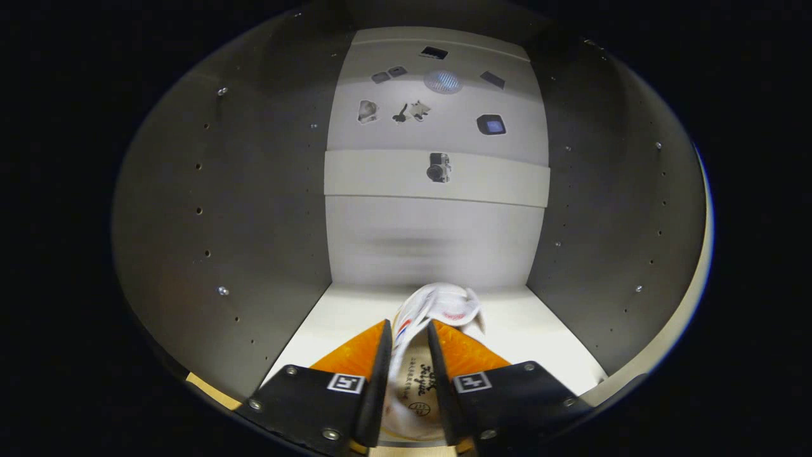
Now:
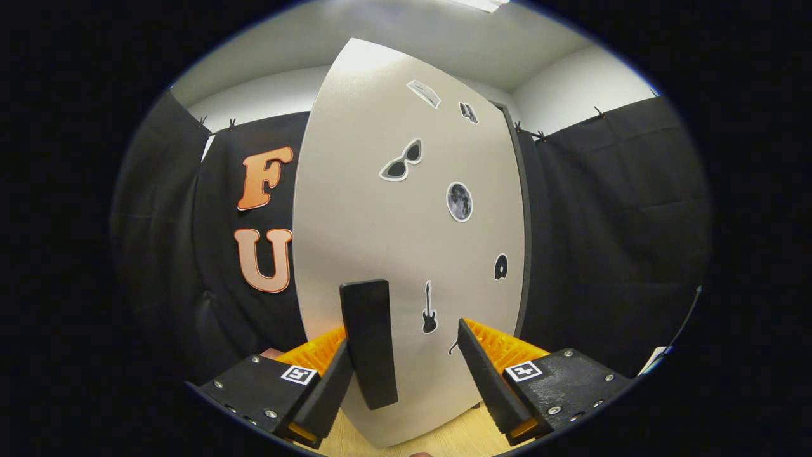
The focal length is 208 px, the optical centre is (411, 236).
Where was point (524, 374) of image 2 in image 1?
on the gripper
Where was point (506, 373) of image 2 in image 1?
on the gripper
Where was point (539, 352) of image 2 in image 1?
on the gripper
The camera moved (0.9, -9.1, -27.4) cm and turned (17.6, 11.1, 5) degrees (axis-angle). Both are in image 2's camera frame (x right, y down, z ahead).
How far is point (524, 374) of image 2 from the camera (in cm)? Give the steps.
Same point in image 1: it moves with the camera, so can't triangulate
Depth by eye ≈ 6.3 cm
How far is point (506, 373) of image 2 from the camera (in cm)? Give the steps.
Same point in image 1: it moves with the camera, so can't triangulate
Depth by eye ≈ 7.0 cm
